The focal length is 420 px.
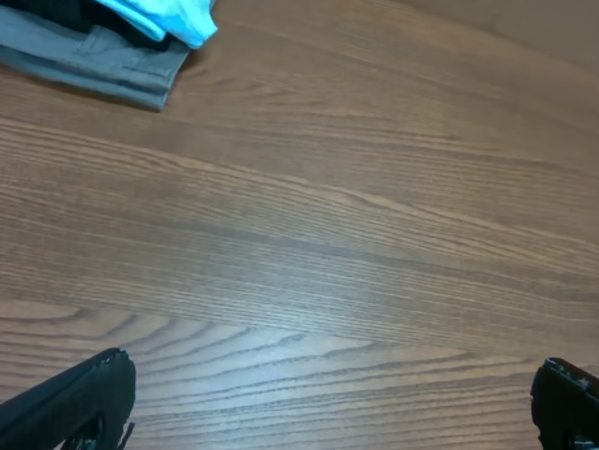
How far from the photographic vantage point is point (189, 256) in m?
0.388

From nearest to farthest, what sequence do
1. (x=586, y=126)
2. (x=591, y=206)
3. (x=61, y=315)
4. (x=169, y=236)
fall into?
(x=61, y=315)
(x=169, y=236)
(x=591, y=206)
(x=586, y=126)

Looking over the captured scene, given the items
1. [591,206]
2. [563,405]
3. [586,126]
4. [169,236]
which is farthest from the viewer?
[586,126]

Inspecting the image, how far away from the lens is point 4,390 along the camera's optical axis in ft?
1.032

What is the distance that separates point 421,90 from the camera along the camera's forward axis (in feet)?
1.872

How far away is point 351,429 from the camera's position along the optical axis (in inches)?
14.07

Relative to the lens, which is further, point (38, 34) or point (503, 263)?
point (503, 263)

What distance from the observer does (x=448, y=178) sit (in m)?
0.511

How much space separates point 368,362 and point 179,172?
25.5 cm

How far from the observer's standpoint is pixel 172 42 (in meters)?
0.453

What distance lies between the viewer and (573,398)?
0.076 m

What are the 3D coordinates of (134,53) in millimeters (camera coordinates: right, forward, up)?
(-162, 431, 169)

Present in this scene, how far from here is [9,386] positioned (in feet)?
1.038

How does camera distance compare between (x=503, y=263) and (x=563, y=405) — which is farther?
(x=503, y=263)

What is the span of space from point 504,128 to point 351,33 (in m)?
0.257

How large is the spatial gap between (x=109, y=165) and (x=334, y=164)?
226 mm

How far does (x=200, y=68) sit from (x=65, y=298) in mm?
282

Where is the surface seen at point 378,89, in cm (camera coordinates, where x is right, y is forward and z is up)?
(10.5, 54.9, 17.9)

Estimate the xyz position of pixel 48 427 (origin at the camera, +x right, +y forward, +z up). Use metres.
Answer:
(-0.041, 0.072, -0.033)

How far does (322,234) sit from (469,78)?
0.372 metres

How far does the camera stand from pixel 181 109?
17.93 inches

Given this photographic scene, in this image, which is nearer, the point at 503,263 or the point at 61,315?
the point at 61,315

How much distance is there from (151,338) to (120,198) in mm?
131
